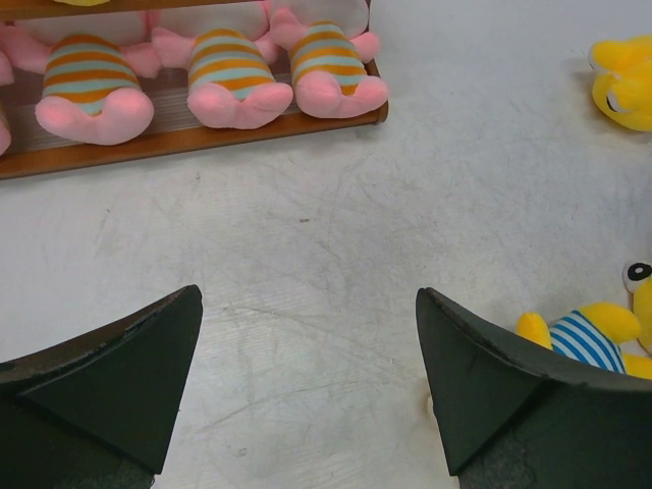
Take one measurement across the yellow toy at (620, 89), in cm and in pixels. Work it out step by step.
Real size ≈ 9.6 cm
Edges: (620, 42), (620, 123)
Apparent size = 123 - 42 = 81 px
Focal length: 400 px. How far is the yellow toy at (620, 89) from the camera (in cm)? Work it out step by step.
Distance from the camera = focal length * real size / apparent size = 400 * 9.6 / 81 = 47.4 cm
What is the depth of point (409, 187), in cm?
45.9
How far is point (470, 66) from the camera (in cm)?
52.8
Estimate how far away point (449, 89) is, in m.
0.511
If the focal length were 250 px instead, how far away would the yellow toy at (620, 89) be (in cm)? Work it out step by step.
Distance from the camera = focal length * real size / apparent size = 250 * 9.6 / 81 = 29.6 cm
